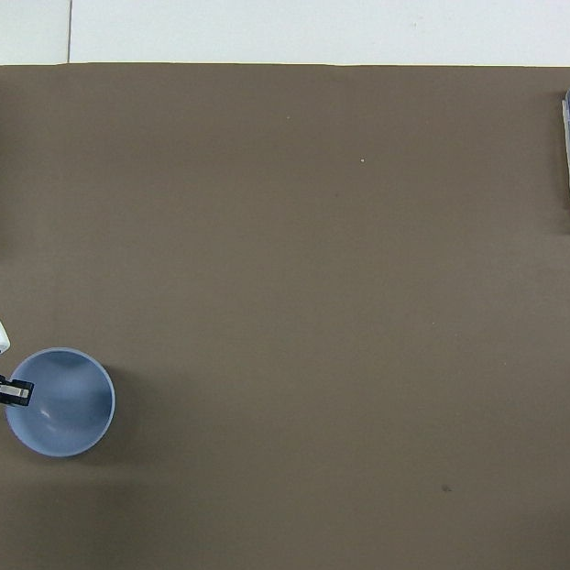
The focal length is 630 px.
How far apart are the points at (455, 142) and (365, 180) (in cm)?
13.9
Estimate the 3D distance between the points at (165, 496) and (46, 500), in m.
0.154
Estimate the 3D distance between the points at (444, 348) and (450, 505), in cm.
20.9
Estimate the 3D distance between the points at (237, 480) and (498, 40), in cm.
72.7
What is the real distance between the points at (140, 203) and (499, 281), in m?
0.514
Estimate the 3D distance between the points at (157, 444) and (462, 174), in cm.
56.2
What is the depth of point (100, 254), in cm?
87.5
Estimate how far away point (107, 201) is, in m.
0.881
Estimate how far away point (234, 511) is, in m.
0.833
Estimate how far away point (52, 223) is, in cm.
87.5
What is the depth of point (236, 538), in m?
0.829
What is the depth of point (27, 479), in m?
0.837
